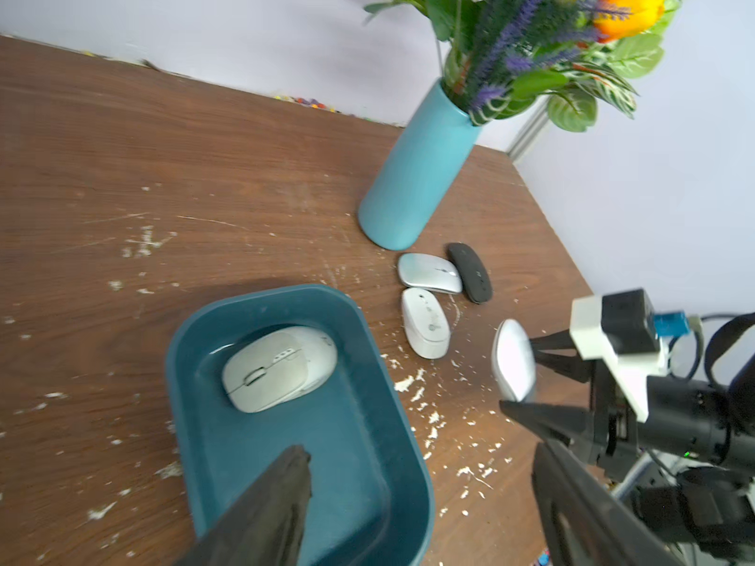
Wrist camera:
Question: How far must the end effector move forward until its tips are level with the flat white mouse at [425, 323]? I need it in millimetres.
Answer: That'd be 279 millimetres.

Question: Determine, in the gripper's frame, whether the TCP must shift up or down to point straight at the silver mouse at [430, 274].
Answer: Shift down.

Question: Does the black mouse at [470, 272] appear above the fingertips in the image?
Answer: Yes.

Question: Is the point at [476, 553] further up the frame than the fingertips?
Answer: No.

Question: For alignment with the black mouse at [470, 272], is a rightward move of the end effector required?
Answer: yes

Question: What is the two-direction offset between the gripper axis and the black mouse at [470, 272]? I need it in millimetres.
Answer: Go 87 millimetres to the right and 135 millimetres down.

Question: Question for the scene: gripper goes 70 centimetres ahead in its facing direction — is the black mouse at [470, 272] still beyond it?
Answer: no

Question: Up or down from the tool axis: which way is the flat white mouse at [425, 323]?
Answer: Shift down.

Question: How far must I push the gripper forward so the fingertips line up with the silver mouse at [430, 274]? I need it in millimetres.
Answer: Around 361 millimetres forward.

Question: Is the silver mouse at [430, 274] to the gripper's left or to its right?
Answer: right

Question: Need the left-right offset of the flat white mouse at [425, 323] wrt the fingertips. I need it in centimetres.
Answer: Probably 1.2 centimetres to the right.

